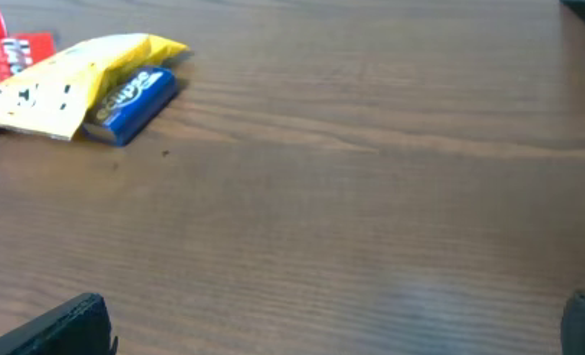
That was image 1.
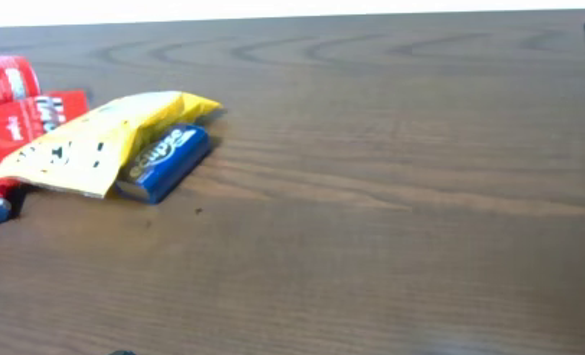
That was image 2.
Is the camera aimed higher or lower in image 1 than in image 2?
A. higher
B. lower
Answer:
B
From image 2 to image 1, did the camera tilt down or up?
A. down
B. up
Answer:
A
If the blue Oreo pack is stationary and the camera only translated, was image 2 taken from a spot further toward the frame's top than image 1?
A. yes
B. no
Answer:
A
